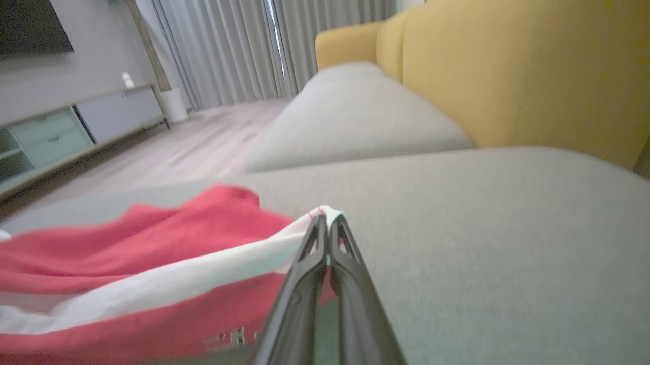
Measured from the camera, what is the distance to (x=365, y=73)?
1.552 m

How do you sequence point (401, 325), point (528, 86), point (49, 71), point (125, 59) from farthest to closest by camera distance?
point (125, 59), point (49, 71), point (528, 86), point (401, 325)

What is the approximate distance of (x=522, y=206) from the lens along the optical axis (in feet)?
0.823

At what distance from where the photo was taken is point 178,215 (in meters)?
0.202

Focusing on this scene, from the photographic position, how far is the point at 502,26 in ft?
1.527

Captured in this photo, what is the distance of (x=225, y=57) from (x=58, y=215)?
12.100 feet

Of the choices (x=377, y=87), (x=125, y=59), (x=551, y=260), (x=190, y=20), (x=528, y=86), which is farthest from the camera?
(x=190, y=20)

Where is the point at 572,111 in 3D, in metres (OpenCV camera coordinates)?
(0.454, -0.169, 0.440)

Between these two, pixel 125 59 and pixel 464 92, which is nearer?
pixel 464 92

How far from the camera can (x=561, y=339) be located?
5.69 inches

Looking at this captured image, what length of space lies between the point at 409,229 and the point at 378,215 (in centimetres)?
3.8

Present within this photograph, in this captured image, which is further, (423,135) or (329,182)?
(423,135)

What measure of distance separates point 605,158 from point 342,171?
0.566m

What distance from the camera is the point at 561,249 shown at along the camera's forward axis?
199 millimetres

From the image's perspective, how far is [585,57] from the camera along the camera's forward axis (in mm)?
395

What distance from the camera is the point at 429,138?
0.553m

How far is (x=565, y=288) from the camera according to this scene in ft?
0.559

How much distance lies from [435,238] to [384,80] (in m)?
1.178

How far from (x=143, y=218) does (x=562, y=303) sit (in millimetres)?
311

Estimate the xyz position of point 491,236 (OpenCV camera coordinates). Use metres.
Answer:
(0.148, 0.031, 0.220)

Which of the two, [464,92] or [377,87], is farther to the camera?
[377,87]

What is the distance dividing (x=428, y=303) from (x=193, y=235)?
0.181 metres

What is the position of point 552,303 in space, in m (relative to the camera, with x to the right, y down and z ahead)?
(0.153, 0.069, 0.163)
